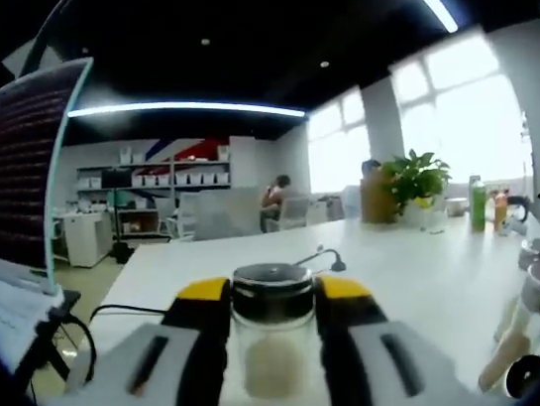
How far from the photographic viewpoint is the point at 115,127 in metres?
3.789

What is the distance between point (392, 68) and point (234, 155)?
411.1 centimetres

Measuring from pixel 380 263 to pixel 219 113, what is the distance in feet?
15.674

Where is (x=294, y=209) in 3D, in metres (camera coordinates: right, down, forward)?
(0.307, 0.087, 2.562)

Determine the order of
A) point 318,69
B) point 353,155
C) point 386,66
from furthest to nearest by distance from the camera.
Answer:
1. point 353,155
2. point 318,69
3. point 386,66

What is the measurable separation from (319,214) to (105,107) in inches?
157.02

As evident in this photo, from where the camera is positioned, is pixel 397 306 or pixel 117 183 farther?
pixel 117 183

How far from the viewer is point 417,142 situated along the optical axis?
6.916 feet

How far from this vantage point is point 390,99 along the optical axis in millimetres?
2341

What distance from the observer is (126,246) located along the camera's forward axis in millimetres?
2722

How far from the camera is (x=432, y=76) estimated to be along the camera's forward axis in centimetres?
162.9

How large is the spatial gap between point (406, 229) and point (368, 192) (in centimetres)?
33.5

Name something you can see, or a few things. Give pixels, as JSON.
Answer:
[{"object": "clear glass seasoning bottle", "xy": [271, 348]}, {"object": "laptop", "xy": [21, 170]}]

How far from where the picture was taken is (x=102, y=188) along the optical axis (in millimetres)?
2651

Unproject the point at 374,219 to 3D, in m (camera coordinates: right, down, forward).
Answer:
(0.559, 0.099, 1.015)

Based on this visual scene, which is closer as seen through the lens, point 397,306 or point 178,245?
point 397,306

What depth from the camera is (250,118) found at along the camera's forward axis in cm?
492.2

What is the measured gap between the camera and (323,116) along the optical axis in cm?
390.8
